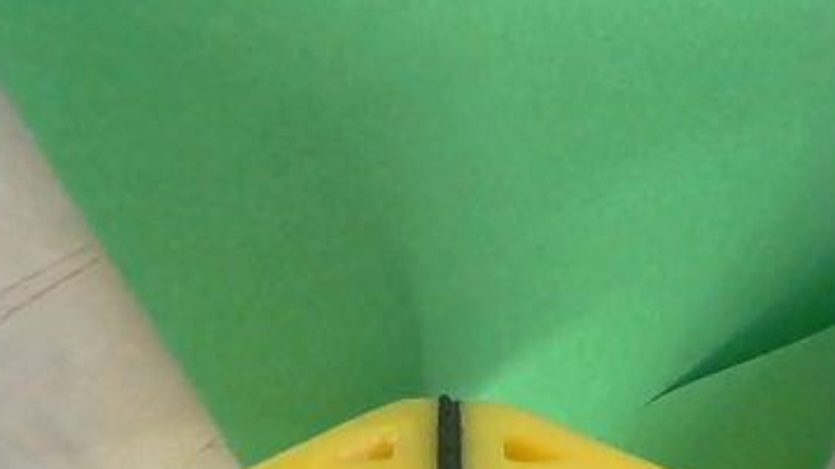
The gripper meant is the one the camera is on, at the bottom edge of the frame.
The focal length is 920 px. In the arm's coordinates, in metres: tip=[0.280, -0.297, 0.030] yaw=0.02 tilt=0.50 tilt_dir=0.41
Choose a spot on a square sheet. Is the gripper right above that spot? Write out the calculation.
Square sheet: at (409, 15)
Spot straight below the gripper: (404, 398)
Offset right in the picture: about 0.001 m
Offset up in the picture: about 0.043 m
Picture right, in the arm's axes = (cos(yaw), sin(yaw)) = (cos(0.02), sin(0.02)) = (1.000, 0.020)
Picture up, in the arm's axes = (-sin(yaw), cos(yaw)) = (-0.020, 1.000)
Move = offset right * picture right + offset up * picture up = 0.001 * (1.000, 0.020) + 0.043 * (-0.020, 1.000) = (0.000, 0.043) m
New position = tip + move = (0.280, -0.297) + (0.000, 0.043) = (0.280, -0.254) m
Distance to move = sqrt(0.000^2 + 0.043^2) = 0.043 m
Lined up (within 0.02 m)? 0.043 >= 0.02, so no
